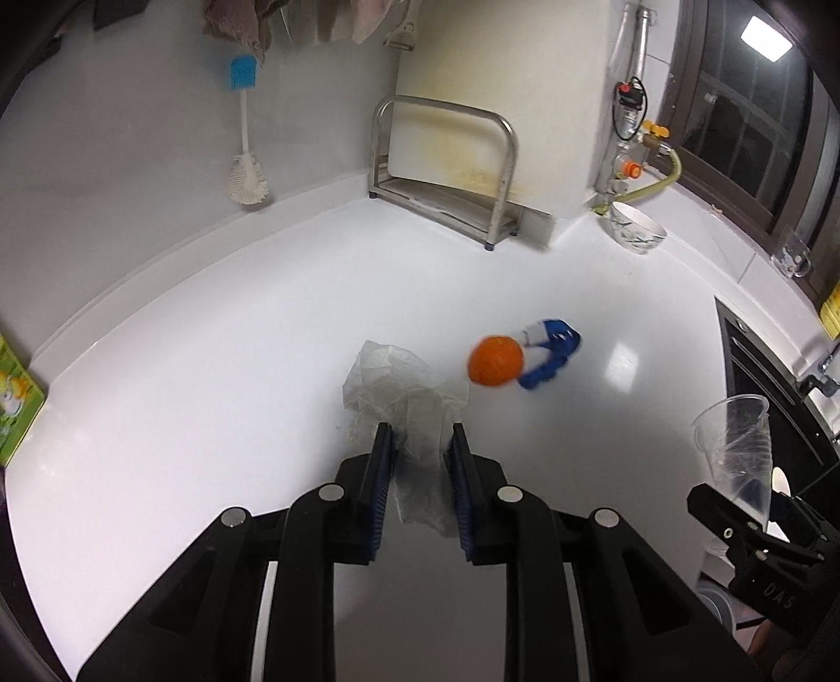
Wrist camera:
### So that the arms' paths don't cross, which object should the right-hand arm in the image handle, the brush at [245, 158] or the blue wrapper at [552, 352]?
The blue wrapper.

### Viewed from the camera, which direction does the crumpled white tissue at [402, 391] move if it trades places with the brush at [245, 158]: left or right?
Left.

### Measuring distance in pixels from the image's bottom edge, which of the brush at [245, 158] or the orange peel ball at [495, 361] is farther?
The brush.

